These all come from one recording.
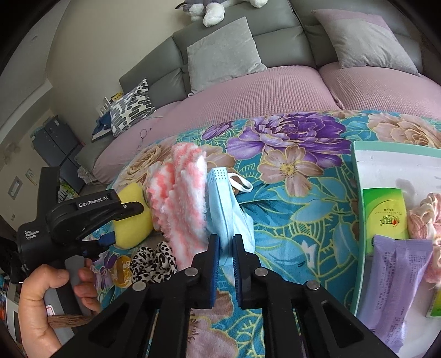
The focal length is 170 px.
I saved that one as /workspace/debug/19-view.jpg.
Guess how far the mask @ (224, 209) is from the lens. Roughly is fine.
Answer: around 12 cm
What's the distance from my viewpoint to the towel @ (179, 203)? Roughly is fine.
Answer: around 14 cm
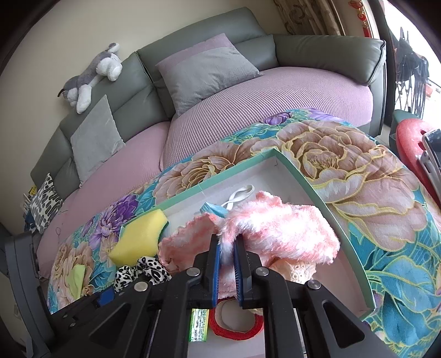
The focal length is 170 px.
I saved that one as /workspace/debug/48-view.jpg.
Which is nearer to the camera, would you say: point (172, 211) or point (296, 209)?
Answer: point (296, 209)
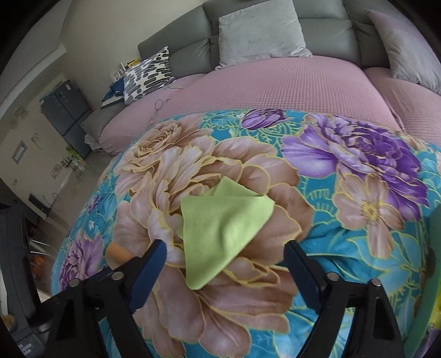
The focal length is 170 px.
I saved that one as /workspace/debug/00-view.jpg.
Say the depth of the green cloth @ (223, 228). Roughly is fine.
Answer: around 14 cm
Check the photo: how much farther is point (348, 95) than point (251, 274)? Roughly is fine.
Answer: around 10 cm
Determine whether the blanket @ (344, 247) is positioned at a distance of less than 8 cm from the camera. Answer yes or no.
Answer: no
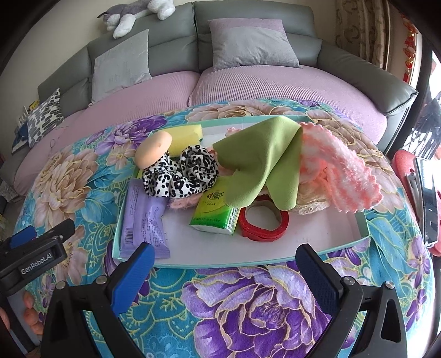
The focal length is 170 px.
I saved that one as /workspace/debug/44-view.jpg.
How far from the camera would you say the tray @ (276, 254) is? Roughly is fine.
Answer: around 17 cm
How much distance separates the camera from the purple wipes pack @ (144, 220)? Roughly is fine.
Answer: around 17 cm
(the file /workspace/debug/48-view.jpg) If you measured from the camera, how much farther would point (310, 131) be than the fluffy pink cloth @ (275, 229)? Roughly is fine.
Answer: around 15 cm
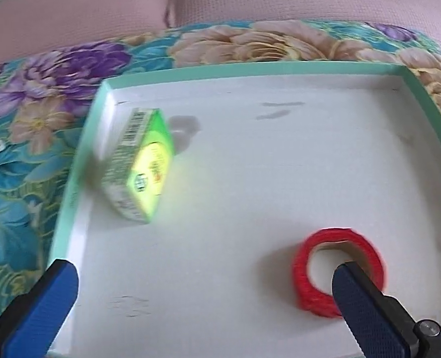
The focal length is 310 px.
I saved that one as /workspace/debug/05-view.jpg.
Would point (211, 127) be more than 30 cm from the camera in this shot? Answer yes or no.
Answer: no
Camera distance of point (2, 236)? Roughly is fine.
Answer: around 20 cm
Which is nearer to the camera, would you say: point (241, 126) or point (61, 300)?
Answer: point (61, 300)
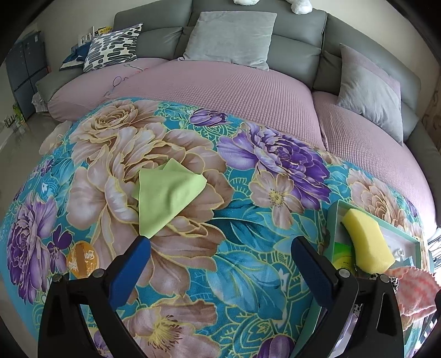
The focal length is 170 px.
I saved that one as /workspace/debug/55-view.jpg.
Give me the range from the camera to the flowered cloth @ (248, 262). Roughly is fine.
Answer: around 18 cm
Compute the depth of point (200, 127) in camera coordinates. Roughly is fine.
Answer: around 30 cm
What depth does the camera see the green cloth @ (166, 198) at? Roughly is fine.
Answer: around 19 cm
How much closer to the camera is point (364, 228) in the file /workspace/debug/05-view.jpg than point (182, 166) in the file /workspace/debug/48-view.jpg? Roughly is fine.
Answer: 16 cm
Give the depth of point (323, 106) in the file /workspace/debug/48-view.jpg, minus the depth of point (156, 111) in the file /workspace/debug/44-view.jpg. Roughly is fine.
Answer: -6 cm
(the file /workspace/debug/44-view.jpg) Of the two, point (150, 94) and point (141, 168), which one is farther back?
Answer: point (150, 94)
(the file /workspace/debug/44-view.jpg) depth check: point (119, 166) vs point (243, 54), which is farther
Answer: point (243, 54)
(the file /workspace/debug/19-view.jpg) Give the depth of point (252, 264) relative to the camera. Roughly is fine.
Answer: around 9 cm
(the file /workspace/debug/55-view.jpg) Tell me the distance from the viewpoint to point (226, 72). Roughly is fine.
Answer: around 48 cm
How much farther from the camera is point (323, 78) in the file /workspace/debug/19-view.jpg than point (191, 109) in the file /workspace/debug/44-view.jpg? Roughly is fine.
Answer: 9 cm
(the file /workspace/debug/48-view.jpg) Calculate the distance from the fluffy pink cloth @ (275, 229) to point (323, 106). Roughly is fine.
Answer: around 45 cm
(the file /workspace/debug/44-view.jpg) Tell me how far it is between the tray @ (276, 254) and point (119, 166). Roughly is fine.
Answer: around 30 cm
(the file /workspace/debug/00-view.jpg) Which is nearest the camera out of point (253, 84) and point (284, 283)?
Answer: point (284, 283)
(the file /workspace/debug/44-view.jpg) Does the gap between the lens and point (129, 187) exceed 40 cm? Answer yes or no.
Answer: no
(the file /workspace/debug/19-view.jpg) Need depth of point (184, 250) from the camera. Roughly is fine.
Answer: around 13 cm
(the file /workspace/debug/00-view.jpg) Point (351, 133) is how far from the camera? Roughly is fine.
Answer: around 17 cm
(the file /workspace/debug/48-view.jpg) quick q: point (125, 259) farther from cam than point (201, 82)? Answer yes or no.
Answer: no
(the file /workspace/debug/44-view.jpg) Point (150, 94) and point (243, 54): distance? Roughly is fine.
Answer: around 43 cm
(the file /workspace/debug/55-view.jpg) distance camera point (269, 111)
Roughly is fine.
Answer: around 37 cm
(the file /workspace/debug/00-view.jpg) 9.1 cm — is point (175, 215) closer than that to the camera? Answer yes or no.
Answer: no
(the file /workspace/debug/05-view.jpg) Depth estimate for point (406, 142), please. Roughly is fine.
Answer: around 23 cm
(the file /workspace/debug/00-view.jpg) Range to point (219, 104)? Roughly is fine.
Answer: around 35 cm
